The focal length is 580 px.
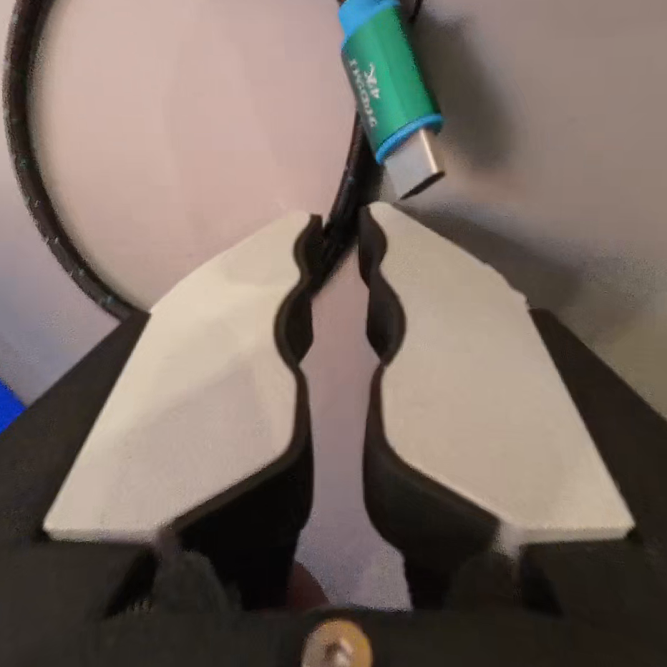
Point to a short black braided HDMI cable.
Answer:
(20, 91)

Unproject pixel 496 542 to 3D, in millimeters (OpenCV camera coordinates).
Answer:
(18, 22, 66)

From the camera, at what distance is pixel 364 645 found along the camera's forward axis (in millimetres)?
54

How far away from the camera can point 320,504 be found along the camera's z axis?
181mm

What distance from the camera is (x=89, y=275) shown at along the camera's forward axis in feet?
0.612

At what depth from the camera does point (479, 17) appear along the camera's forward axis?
116 millimetres

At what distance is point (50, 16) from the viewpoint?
0.165 m

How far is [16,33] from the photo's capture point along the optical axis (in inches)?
6.44

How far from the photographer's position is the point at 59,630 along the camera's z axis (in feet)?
0.194

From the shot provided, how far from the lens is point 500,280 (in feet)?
0.326

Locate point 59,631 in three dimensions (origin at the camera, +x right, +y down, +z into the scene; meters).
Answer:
(-0.026, 0.027, 0.059)
